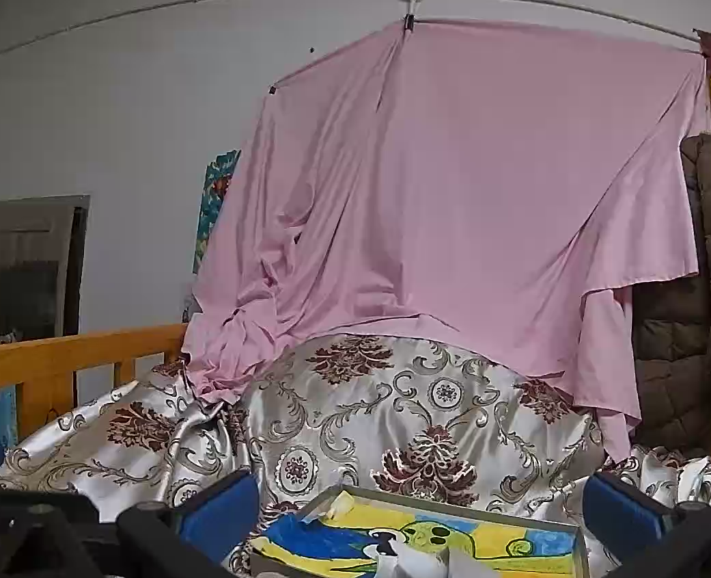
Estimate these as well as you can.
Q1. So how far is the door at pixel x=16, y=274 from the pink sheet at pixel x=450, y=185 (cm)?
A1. 155 cm

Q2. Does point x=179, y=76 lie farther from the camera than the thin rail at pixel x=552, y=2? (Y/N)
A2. Y

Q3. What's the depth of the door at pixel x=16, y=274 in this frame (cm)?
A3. 158 cm

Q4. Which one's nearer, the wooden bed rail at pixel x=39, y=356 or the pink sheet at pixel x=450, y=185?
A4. The wooden bed rail

